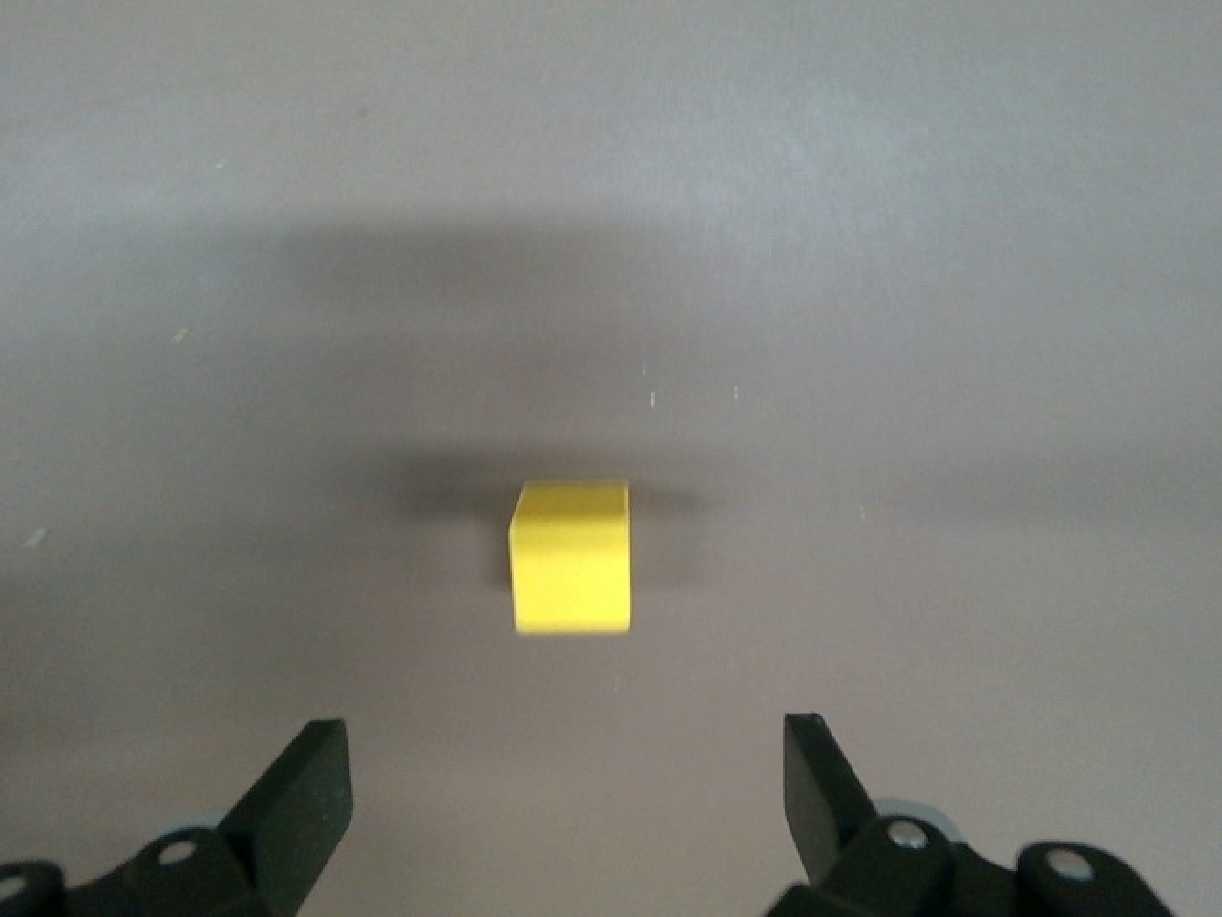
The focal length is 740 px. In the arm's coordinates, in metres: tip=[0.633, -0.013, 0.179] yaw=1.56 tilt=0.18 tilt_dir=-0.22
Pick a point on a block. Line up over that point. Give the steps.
Block: at (573, 554)
Going straight down, the gripper lands at: (603, 471)
Gap right in the picture ≈ -0.010 m
Gap up in the picture ≈ -0.018 m
Picture right, in the arm's axes = (cos(yaw), sin(yaw)) = (cos(1.56), sin(1.56)) = (0.011, 1.000)
Picture up, in the arm's axes = (-sin(yaw), cos(yaw)) = (-1.000, 0.011)
Move = gap right × picture right + gap up × picture up = -0.010 × (0.011, 1.000) + (-0.018) × (-1.000, 0.011) = (0.018, -0.010) m
New position = tip + move = (0.633, -0.013) + (0.018, -0.010) = (0.651, -0.023) m
Distance to move = √(0.018² + (-0.010)²) = 0.021 m
Lined up to begin with (within 0.02 m)? 0.021 ≥ 0.02, so no
